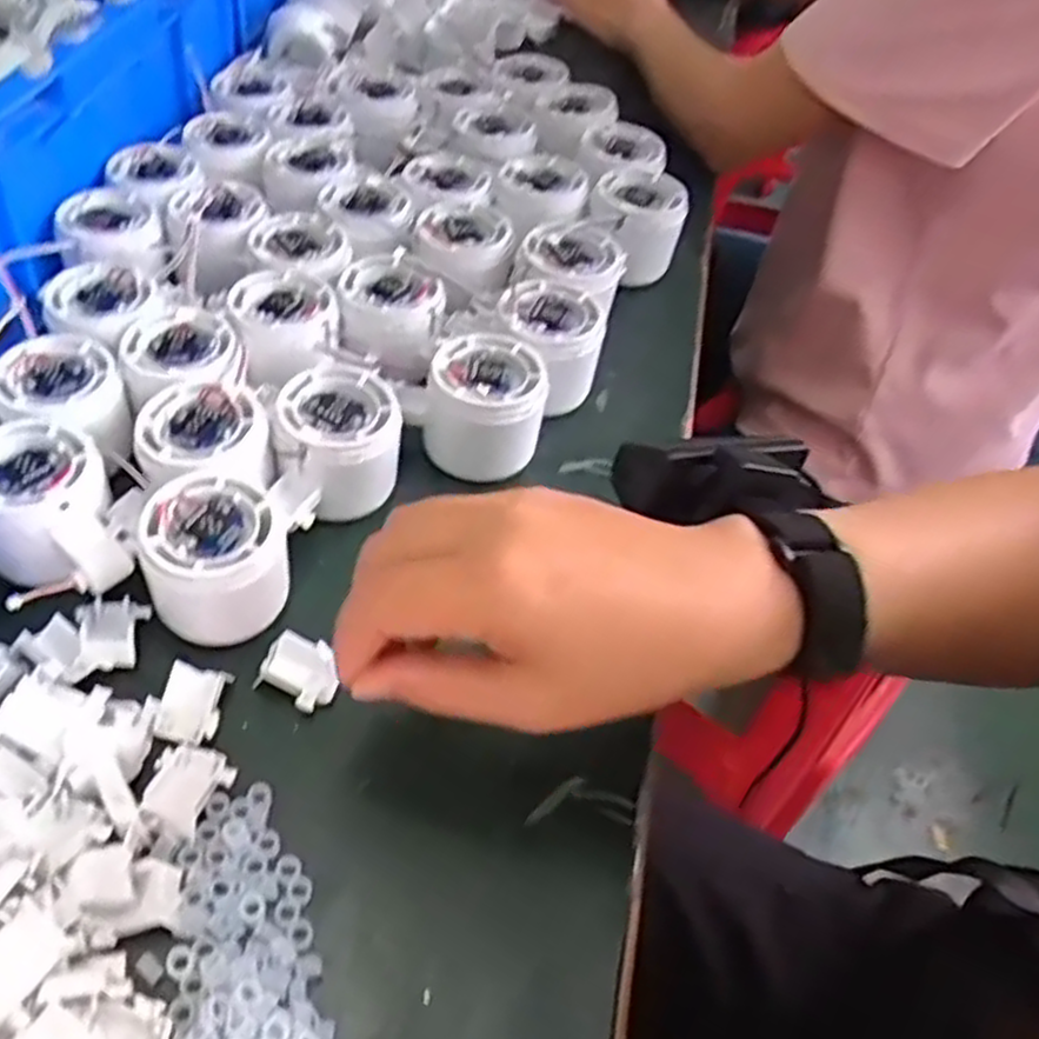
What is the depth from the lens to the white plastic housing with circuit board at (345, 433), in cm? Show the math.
Opposite edges: (334, 362), (334, 524)
Real size across the view ≈ 7.6 cm
Size in pixels = 524 - 362 = 162 px
Focal length ≈ 860 px
Depth = focal length × real size / size in pixels = 860 × 7.6 / 162 = 40.3 cm
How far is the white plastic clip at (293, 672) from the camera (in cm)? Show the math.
Opposite edges: (268, 649), (337, 692)
Real size across the view ≈ 3.3 cm
Size in pixels = √((337 - 268)² + (692 - 649)²) = 81 px
Depth = focal length × real size / size in pixels = 860 × 3.3 / 81 = 35.0 cm
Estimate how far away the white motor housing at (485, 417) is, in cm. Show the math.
Opposite edges: (485, 331), (485, 484)
Real size across the view ≈ 7.7 cm
Size in pixels = 484 - 331 = 153 px
Depth = focal length × real size / size in pixels = 860 × 7.7 / 153 = 43.3 cm
